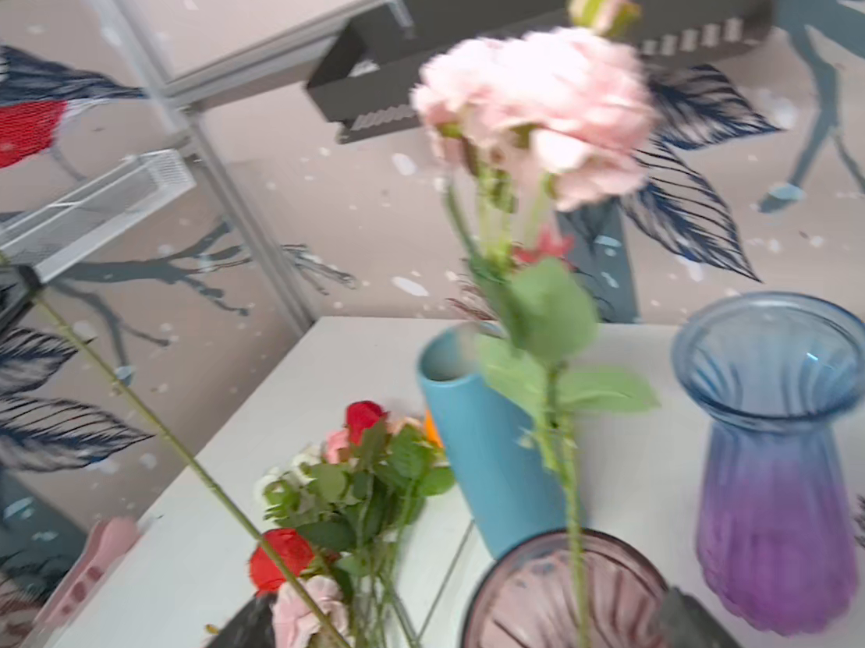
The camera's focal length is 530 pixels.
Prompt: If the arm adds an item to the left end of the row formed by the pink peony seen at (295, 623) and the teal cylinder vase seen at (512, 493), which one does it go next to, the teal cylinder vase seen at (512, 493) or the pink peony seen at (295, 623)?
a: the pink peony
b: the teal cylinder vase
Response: a

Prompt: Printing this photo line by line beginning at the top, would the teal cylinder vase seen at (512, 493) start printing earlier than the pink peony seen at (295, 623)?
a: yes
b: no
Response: a

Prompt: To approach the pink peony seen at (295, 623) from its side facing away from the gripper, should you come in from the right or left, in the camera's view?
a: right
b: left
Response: b

